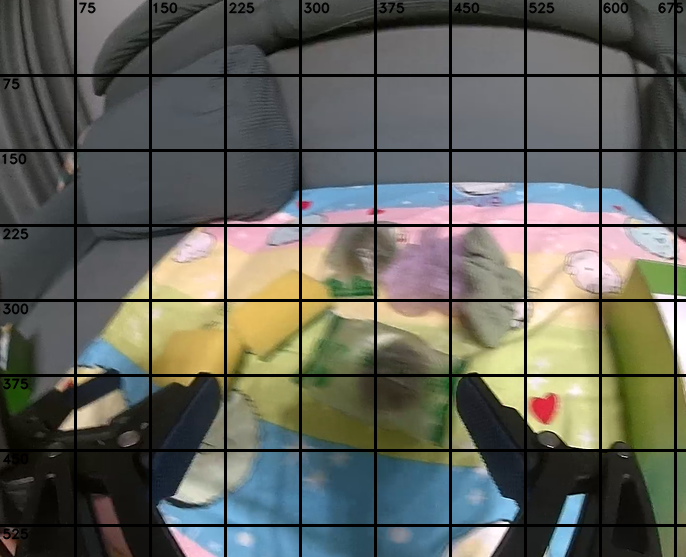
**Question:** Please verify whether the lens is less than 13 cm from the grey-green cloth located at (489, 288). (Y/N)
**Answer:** N.

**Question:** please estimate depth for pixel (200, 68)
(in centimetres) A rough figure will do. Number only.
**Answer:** 39

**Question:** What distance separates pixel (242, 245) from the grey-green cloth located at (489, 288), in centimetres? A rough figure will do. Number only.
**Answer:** 39

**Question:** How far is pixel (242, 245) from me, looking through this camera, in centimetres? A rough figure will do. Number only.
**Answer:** 48

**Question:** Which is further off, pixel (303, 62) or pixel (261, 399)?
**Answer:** pixel (303, 62)

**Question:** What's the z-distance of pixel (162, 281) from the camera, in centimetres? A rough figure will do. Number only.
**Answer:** 39

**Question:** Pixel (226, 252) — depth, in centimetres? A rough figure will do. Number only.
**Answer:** 46

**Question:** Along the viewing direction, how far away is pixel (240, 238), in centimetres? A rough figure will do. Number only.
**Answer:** 48

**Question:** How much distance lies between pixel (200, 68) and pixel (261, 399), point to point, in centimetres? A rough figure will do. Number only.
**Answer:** 53

